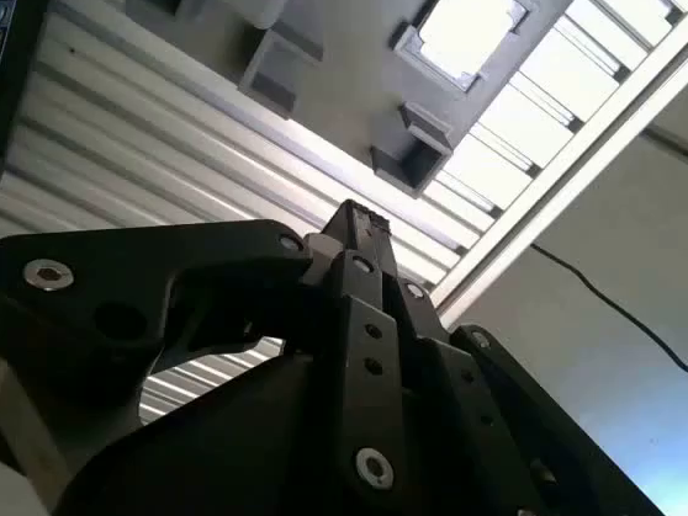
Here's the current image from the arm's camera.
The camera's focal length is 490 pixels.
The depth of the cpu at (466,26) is 27.2 cm.
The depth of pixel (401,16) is 28.2 cm.
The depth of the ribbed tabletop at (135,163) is 33.5 cm.
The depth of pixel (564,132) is 33.0 cm.
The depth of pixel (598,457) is 9.3 cm.
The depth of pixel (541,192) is 35.5 cm.
